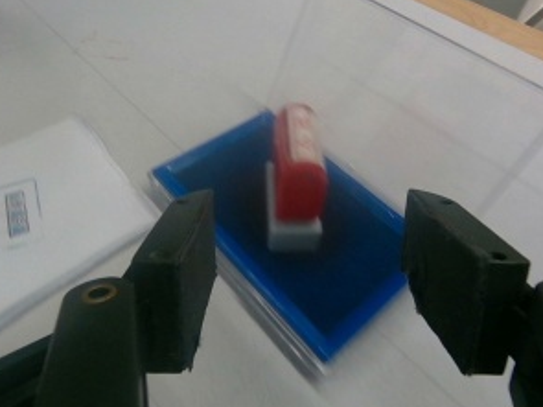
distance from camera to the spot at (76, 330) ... 2.4 in
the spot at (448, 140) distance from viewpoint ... 8.5 in
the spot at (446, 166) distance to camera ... 8.8 in
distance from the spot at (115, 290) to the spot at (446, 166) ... 8.0 in
